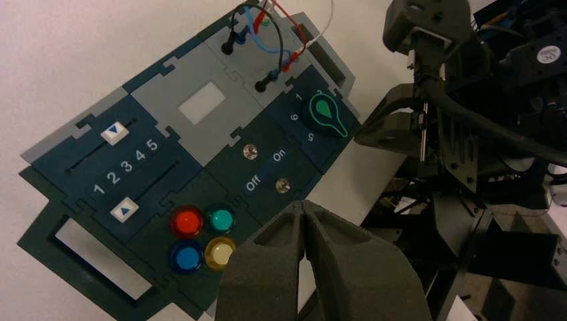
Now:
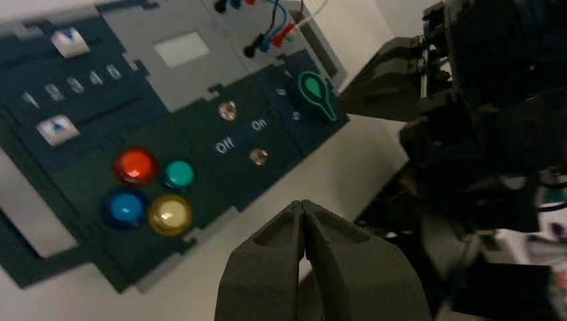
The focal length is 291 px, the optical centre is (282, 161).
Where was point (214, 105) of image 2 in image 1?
[238, 149]
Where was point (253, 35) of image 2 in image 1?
[262, 70]
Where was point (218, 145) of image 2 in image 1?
[248, 184]
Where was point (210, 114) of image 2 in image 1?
[236, 158]
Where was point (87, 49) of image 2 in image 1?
[127, 132]
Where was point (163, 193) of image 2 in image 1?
[211, 238]
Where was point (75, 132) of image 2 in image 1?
[136, 207]
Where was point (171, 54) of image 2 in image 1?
[193, 111]
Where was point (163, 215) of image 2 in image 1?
[215, 256]
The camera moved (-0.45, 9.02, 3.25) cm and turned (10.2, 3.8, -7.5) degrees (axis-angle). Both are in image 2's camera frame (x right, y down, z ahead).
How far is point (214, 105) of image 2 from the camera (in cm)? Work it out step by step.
In image 1: (238, 149)
Lens distortion: small
Corrected for the turn = (238, 149) rotated by (-10.2, -3.8, 7.5) degrees = (216, 194)
Parallax in y = 194 − 105 = 89 px
Pixels from centre = 194 − 161 = 33 px
Depth = (focal length × move down − pixels from centre × move ahead) ÷ parallax = (291 × 9.02 − 33 × 3.25) ÷ 89 = (2624.82 − 107.25) ÷ 89 = 2517.57 ÷ 89 = 28.3 cm
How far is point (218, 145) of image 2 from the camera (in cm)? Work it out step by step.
In image 1: (248, 184)
Lens distortion: small
Corrected for the turn = (248, 184) rotated by (-10.2, -3.8, 7.5) degrees = (221, 232)
Parallax in y = 232 − 145 = 87 px
Pixels from centre = 232 − 161 = 71 px
Depth = (focal length × move down − pixels from centre × move ahead) ÷ parallax = (291 × 9.02 − 71 × 3.25) ÷ 87 = (2624.82 − 230.75) ÷ 87 = 2394.07 ÷ 87 = 27.5 cm
